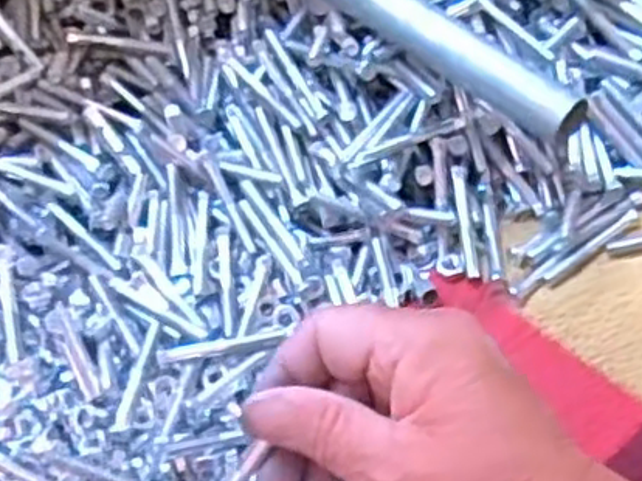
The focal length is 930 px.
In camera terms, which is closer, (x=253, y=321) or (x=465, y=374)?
(x=465, y=374)

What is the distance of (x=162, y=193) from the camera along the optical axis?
1.581 ft

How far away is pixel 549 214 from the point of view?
1.467ft

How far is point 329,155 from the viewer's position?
0.470 metres

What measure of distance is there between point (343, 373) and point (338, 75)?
222 mm

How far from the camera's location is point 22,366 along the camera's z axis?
420 mm

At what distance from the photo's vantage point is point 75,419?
1.338ft

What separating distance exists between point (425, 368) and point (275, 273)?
0.195m

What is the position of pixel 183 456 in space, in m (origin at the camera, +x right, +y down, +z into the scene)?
(-0.059, 0.094, 0.402)

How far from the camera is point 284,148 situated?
1.562ft

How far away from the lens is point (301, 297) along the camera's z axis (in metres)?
0.448

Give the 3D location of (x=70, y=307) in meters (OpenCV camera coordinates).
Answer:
(-0.114, 0.032, 0.438)

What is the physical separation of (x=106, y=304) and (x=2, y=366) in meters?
0.054

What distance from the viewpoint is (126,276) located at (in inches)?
18.11

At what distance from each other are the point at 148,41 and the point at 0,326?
0.184 m

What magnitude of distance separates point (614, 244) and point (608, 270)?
0.015 m

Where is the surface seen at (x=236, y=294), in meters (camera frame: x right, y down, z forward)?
(-0.040, 0.026, 0.453)

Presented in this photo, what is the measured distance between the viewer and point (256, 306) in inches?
17.69

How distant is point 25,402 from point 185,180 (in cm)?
13.6

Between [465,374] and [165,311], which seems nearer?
[465,374]
